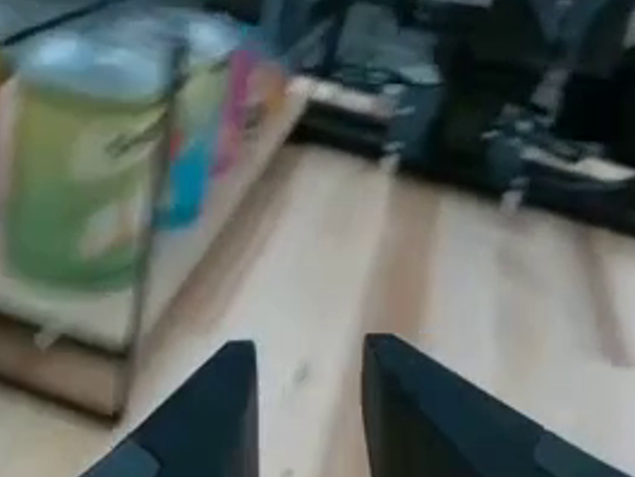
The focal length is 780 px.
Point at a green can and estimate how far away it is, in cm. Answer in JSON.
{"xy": [92, 82], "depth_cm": 30.7}
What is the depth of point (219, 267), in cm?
48.6
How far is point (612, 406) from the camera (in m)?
0.440
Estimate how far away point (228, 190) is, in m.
0.488
